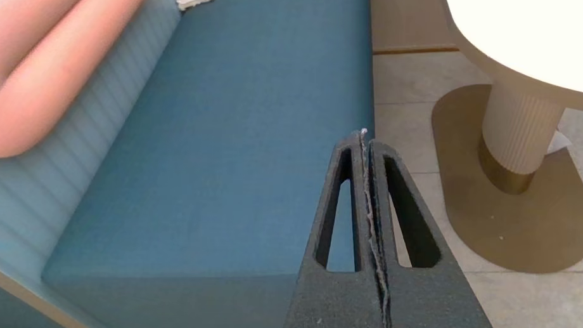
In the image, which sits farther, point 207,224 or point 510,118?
point 510,118

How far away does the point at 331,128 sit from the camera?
71.5 centimetres

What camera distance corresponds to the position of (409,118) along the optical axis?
1.418 metres

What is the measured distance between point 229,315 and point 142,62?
57.7 centimetres

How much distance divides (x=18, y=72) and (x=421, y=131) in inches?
44.36

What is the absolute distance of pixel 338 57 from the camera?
861mm

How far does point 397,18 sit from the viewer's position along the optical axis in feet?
5.203

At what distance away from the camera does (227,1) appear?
1136 millimetres

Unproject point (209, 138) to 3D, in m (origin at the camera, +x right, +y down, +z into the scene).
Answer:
(-0.145, -0.046, 0.759)

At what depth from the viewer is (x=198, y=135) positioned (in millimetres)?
770

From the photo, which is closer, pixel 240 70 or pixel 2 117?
pixel 2 117

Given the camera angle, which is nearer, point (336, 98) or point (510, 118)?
point (336, 98)

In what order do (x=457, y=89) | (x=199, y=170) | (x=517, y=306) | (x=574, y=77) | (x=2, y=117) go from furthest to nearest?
(x=457, y=89)
(x=517, y=306)
(x=199, y=170)
(x=2, y=117)
(x=574, y=77)

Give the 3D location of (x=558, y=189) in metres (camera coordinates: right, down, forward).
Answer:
(0.771, 0.073, 1.132)

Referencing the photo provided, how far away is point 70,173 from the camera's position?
0.694m

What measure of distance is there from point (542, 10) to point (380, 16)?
125.4 centimetres

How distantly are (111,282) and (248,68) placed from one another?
0.496 metres

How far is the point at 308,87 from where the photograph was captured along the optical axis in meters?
0.810

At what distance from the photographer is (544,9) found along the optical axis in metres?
0.412

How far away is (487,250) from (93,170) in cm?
93.5

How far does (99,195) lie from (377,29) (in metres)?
1.283

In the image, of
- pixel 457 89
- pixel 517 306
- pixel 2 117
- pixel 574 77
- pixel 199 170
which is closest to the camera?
pixel 574 77

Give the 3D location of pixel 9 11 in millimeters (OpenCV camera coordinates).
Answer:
(-365, -199, 567)
